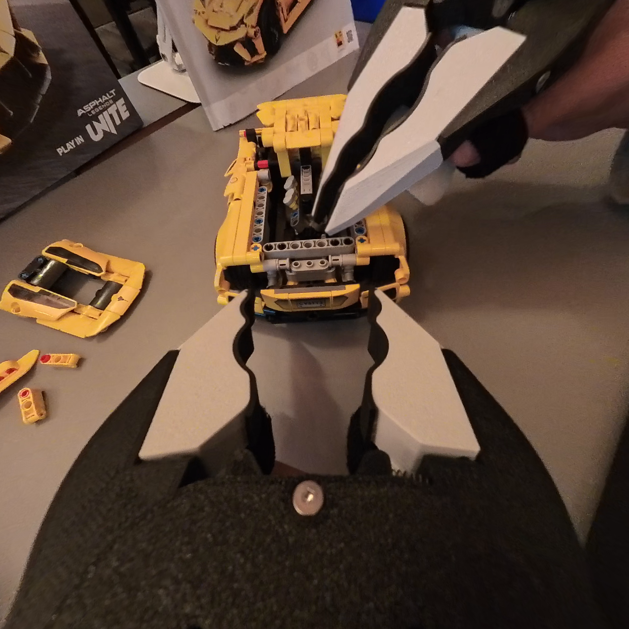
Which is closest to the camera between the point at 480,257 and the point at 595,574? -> Between the point at 480,257 and the point at 595,574, the one closer to the camera is the point at 595,574.
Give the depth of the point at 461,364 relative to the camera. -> In camera coordinates, the point at 461,364 has a depth of 86 mm.
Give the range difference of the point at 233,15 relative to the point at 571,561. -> The difference in camera distance, the point at 233,15 minus the point at 571,561, is 224 mm.
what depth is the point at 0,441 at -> In this image, the depth of the point at 0,441 is roughly 167 mm.
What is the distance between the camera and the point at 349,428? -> The camera depth at the point at 349,428 is 155 mm.
